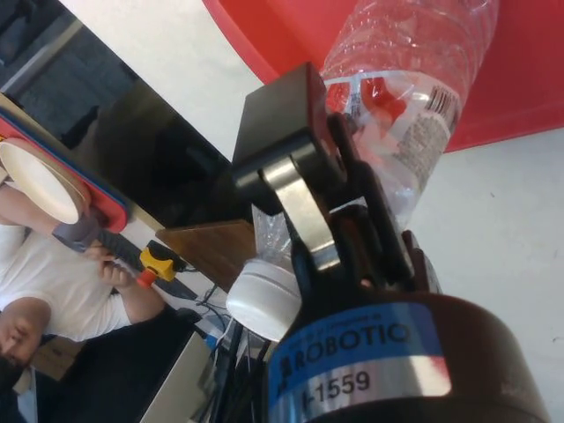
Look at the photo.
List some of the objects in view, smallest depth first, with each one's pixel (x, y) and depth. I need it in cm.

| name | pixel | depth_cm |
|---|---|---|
| red plastic tray | [518, 90] | 35.2 |
| brown wooden board | [219, 251] | 104.1 |
| white bowl | [54, 189] | 118.7 |
| red plastic tray | [115, 211] | 118.9 |
| cardboard box | [55, 358] | 297.8 |

